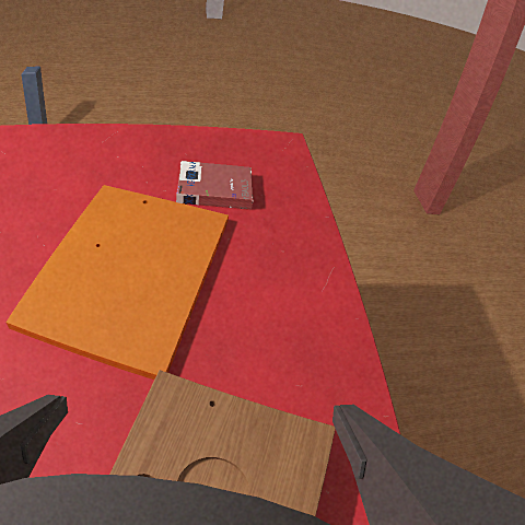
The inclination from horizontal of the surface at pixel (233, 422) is 0 degrees.
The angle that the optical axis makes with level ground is 46 degrees.
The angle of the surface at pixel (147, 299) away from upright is 90 degrees.
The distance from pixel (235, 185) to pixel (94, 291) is 8 inches.
